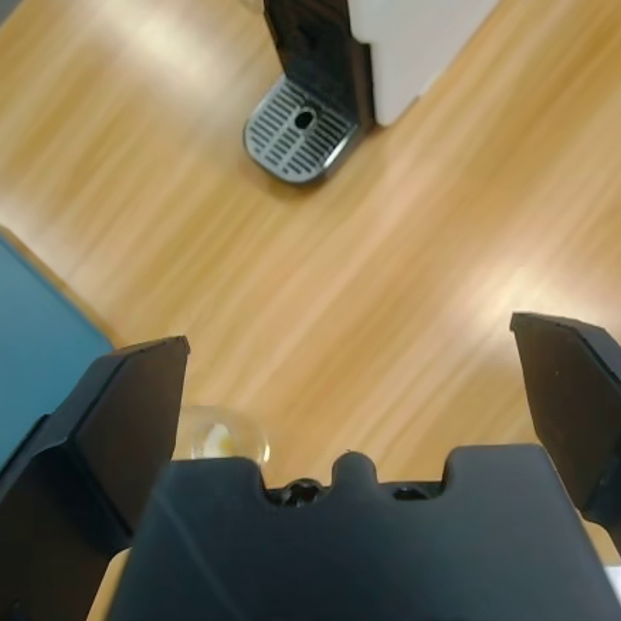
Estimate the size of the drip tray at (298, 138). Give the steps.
Physical size ≈ 8.5 cm
Opposite edges: (256, 109), (337, 163)
Size in pixels = √((337 − 256)² + (163 − 109)²) = 97 px
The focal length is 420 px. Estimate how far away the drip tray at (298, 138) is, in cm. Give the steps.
Distance = focal length × physical size / size in pixels = 420 × 8.5 / 97 = 36.8 cm
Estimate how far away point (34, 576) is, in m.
0.068
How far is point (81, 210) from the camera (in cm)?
39.0
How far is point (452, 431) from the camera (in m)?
0.337
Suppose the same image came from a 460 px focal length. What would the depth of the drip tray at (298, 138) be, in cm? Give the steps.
Distance = focal length × physical size / size in pixels = 460 × 8.5 / 97 = 40.3 cm
